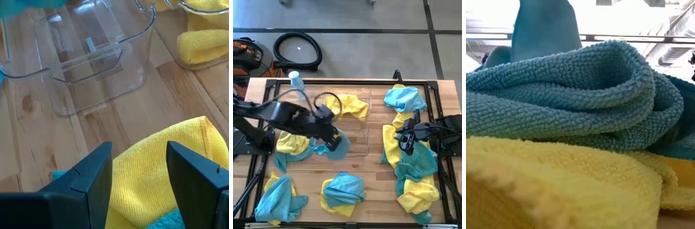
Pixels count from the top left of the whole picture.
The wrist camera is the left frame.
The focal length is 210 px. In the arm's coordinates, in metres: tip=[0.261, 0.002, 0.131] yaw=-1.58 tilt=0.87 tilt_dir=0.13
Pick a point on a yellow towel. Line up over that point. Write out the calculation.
Yellow towel: at (146, 169)
Where the gripper would land: (149, 184)
Gap right in the image ~ -0.002 m
Gap up in the image ~ 0.014 m
Image right, in the arm's axes = (cos(yaw), sin(yaw)) = (cos(-1.58), sin(-1.58)) = (-0.009, -1.000)
Image up, in the arm's axes = (-sin(yaw), cos(yaw)) = (1.000, -0.009)
Move = gap right * image right + gap up * image up = -0.002 * (-0.009, -1.000) + 0.014 * (1.000, -0.009) = (0.014, 0.002) m
Target = tip + move = (0.261, 0.002) + (0.014, 0.002) = (0.275, 0.004) m
Length of the move = sqrt(0.014**2 + 0.002**2) = 0.014 m
Lined up already (within 0.02 m)? 0.014 < 0.02, so yes
